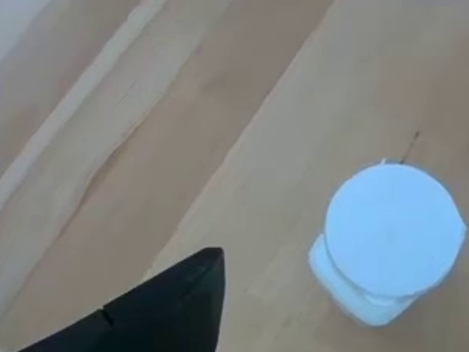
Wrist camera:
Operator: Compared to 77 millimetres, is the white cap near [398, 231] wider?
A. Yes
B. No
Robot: B. No
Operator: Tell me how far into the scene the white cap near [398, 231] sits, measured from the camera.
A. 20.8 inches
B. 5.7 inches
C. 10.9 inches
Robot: B. 5.7 inches
